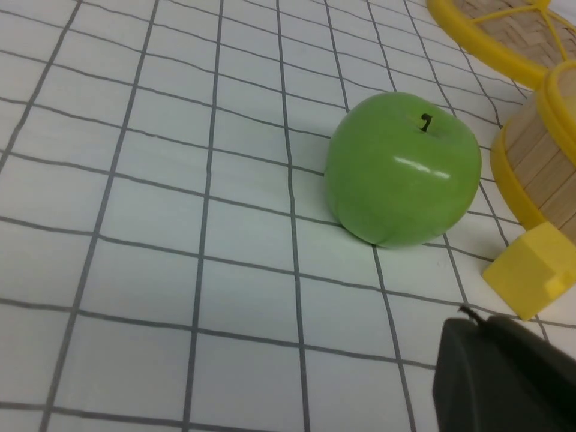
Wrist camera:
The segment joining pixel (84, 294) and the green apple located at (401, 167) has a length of 0.151 m.
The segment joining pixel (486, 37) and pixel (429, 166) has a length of 0.331 m.
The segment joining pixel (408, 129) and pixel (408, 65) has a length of 0.225 m.
